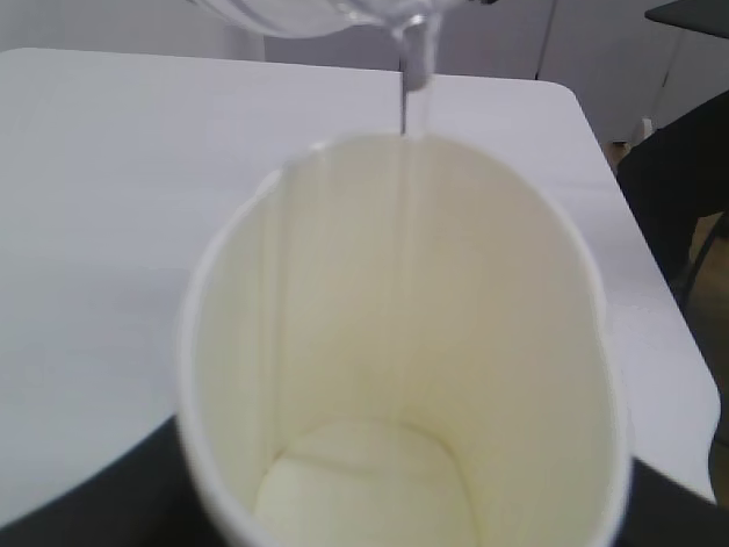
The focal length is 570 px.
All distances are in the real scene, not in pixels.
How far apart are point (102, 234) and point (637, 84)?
1473 mm

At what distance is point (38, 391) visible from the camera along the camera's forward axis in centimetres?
26.5

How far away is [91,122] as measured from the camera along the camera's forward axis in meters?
0.464

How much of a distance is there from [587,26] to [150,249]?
133.9 centimetres

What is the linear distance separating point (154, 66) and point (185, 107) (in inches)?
3.90

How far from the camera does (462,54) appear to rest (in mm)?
1392

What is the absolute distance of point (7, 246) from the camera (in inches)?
13.45

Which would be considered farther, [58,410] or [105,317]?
[105,317]

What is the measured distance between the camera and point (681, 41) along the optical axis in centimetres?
138.9

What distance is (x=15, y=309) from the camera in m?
0.304

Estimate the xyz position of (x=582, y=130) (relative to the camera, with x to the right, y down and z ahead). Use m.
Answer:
(0.185, -0.122, 0.486)

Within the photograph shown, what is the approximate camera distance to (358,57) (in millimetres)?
1384

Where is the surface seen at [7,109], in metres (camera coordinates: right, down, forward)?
(-0.297, -0.136, 0.473)

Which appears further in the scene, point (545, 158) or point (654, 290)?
point (545, 158)

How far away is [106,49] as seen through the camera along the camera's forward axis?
2.312 feet

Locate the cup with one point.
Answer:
(398,378)

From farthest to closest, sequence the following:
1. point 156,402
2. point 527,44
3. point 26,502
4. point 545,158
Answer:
point 527,44 > point 545,158 > point 156,402 > point 26,502

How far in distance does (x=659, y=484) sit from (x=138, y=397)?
23.8cm
